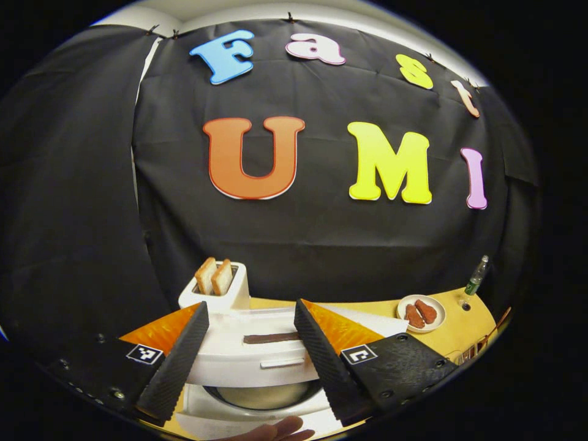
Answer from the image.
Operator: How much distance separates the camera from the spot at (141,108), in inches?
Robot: 16.3
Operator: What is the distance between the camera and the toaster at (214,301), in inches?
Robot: 12.7
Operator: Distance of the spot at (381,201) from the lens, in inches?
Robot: 22.8
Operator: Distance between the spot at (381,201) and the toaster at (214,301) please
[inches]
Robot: 21.9
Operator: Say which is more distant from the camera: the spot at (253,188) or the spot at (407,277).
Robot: spot at (407,277)
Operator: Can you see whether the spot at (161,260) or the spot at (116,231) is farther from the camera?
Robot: spot at (161,260)
